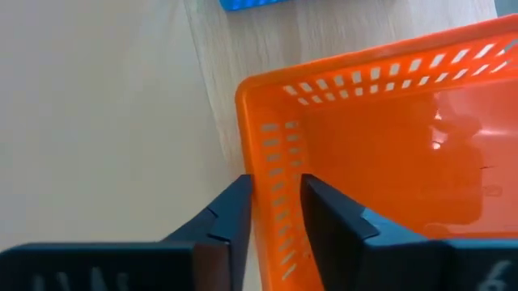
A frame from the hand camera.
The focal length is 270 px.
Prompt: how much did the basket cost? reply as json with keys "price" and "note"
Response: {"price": null, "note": "can't tell the price from a photo"}

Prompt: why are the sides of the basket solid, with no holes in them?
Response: they're not solid, they have rows of slots.

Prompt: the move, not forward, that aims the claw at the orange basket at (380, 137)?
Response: Slide 69 mm right and 1 mm up.

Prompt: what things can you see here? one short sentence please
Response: there's an orange plastic basket, part of something blue at the top, a pale surface, and the dark gripper fingers at the bottom.

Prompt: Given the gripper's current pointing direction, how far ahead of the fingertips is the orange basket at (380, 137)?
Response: Estimated 67 mm.

